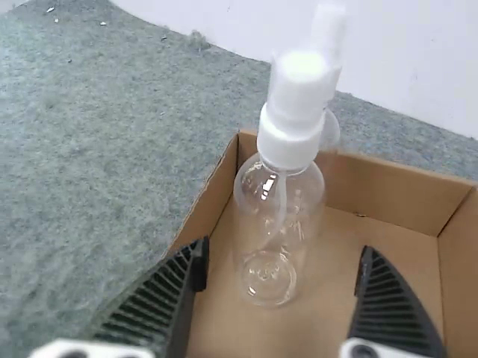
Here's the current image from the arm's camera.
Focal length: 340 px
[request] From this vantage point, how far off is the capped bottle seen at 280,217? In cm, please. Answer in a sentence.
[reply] The capped bottle seen at 280,217 is at a depth of 15.0 cm.
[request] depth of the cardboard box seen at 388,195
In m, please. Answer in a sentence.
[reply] The cardboard box seen at 388,195 sits 0.232 m from the camera.
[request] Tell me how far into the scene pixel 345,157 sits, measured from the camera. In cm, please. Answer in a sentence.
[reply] The estimated depth of pixel 345,157 from the camera is 22.1 cm.
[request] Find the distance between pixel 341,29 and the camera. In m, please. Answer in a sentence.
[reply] Relative to the camera, pixel 341,29 sits at a depth of 0.344 m.
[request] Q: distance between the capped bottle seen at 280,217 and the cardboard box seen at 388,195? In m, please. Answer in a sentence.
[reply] The real-world distance between the capped bottle seen at 280,217 and the cardboard box seen at 388,195 is approximately 0.117 m.
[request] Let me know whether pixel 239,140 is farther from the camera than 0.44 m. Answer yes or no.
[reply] No.
